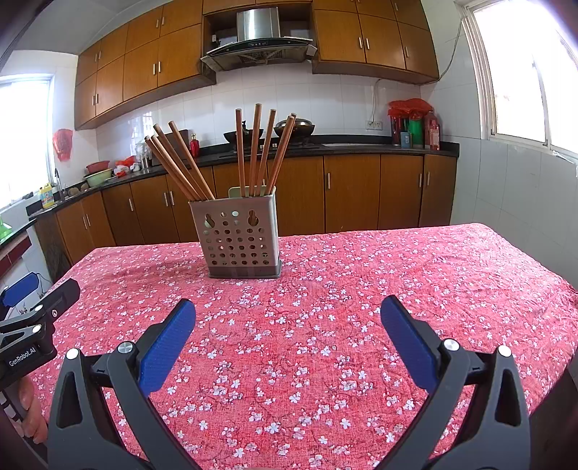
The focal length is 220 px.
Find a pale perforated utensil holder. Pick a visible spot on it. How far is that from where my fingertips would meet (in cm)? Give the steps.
Where the fingertips would meet: pixel (290, 296), depth ≈ 12.9 cm
Pale perforated utensil holder: pixel (235, 229), depth ≈ 32.8 cm
Ahead = object depth - fingertip depth = 32.8 - 12.9 = 19.9 cm
Right of the fingertips ≈ -8.0 cm
Down from the fingertips ≈ -4.5 cm
Total distance = √(ahead² + right² + down²) = √(19.9² + (-8.0)² + (-4.5)²) = 21.9 cm
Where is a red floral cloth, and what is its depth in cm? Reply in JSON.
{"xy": [289, 372], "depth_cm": 19.9}
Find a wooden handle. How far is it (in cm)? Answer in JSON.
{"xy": [203, 183], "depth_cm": 29.8}
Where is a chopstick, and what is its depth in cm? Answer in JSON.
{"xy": [253, 160], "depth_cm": 26.4}
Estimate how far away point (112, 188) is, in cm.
140.6
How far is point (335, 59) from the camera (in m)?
1.255
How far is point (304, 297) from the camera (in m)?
0.312
